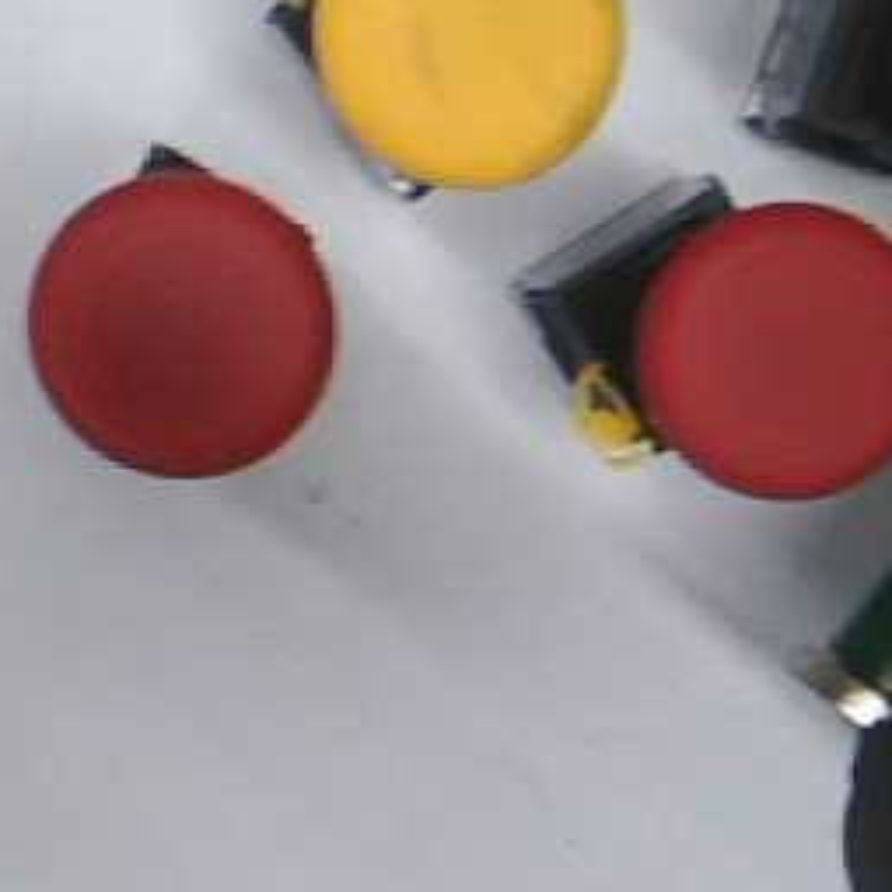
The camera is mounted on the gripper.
Q1. If this photo were flipped left to right, would the red button at x=183, y=302 appear to the right or left of the yellow button at x=470, y=1?
A1. right

Q2. Viewed in portrait after a clockwise quarter-turn, does the red button at x=183, y=302 lie toward the bottom or top?
A2. top

Q3. With a dark bar growing down from the image's top, would the red button at x=183, y=302 stay uncovered longer than the yellow button at x=470, y=1?
A3. yes

